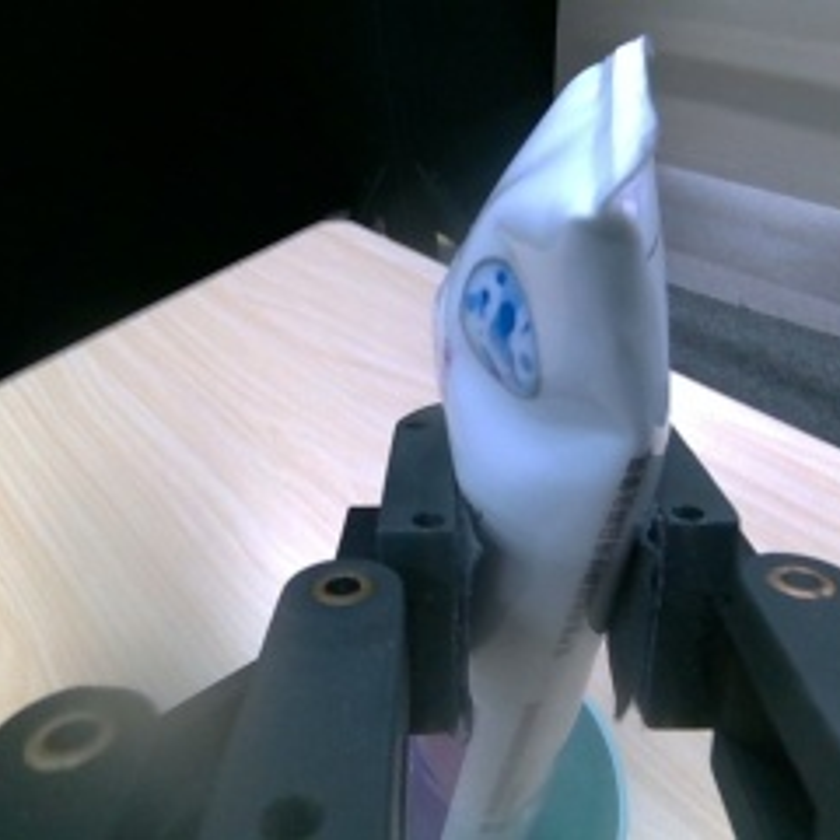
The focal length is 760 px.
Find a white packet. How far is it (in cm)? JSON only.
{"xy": [554, 341], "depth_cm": 7.1}
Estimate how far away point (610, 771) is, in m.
0.18
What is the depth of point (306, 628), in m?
0.06
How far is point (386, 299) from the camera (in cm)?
51.6
